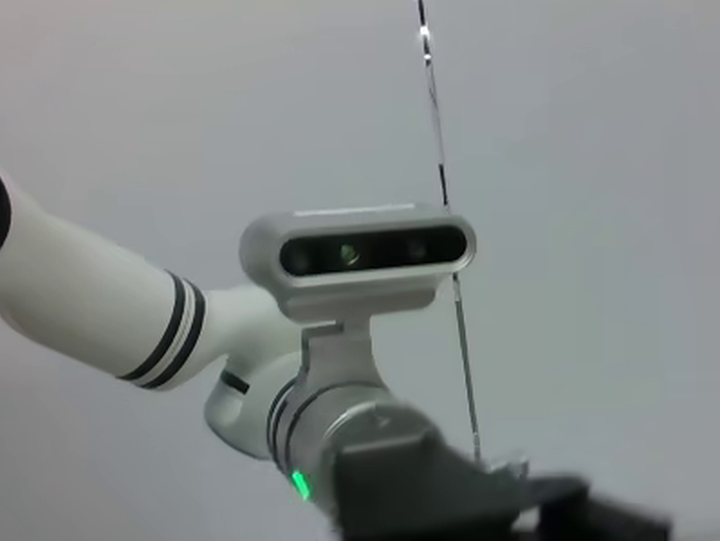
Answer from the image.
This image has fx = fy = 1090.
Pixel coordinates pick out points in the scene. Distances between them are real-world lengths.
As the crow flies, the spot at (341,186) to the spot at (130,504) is 29.9cm.
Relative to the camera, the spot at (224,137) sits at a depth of 85.8cm.
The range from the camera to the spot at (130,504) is 86.7cm.
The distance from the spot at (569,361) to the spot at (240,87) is 33.5cm.
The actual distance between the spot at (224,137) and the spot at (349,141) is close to 9.5cm.
